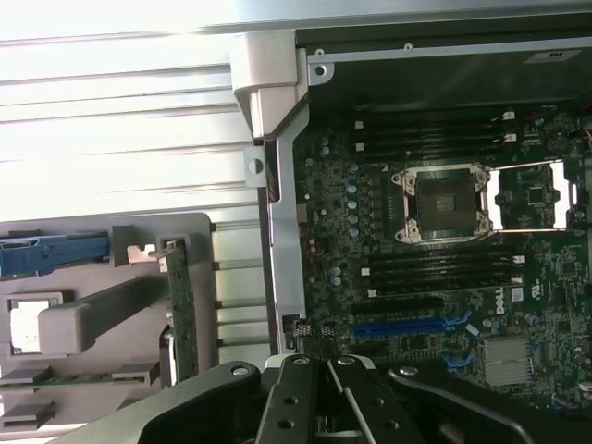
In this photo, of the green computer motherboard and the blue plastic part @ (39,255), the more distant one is the green computer motherboard.
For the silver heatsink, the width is 4.4 centimetres.
